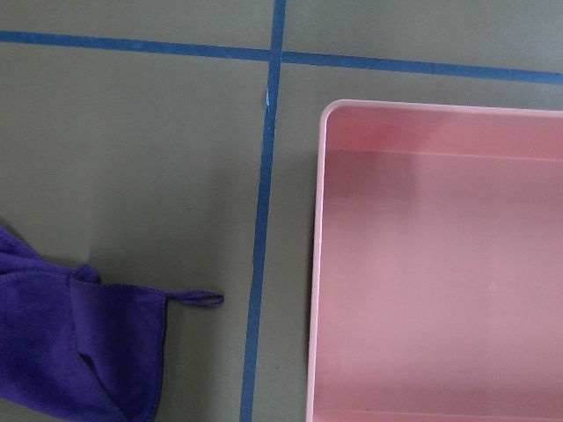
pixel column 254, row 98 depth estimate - 14.1 inches
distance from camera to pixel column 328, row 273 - 13.7 inches
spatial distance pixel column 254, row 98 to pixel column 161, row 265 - 6.6 inches
